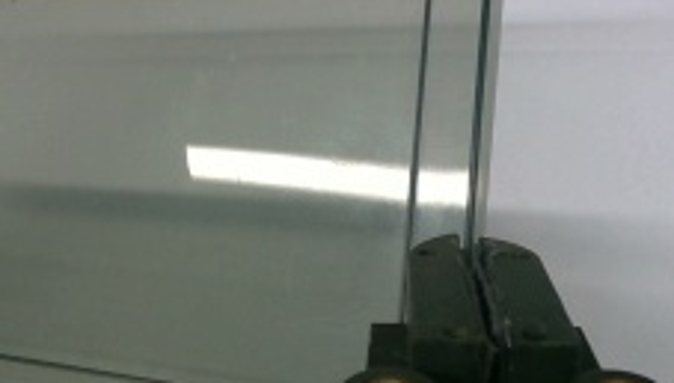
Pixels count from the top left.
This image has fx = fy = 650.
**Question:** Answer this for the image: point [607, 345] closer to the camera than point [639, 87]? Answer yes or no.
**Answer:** Yes.

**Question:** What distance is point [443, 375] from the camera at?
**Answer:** Seen from the camera, point [443, 375] lies at a depth of 7.4 centimetres.

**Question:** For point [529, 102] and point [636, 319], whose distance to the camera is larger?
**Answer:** Depth comparison of point [529, 102] and point [636, 319]: the farther is point [529, 102].

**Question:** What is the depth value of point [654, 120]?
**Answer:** The camera's distance to point [654, 120] comes out to 17.4 centimetres.

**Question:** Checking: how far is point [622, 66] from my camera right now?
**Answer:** Point [622, 66] sits 18.9 centimetres from the camera.

